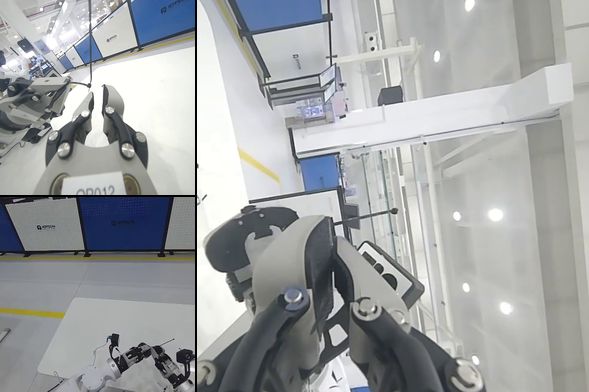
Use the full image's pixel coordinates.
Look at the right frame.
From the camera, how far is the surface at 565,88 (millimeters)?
Approx. 3367 mm.
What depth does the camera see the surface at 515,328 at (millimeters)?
Approx. 3970 mm.
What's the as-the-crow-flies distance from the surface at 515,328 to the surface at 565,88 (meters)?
Approx. 2.957 m.
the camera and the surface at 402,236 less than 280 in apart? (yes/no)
Yes.
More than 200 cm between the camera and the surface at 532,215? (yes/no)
Yes.
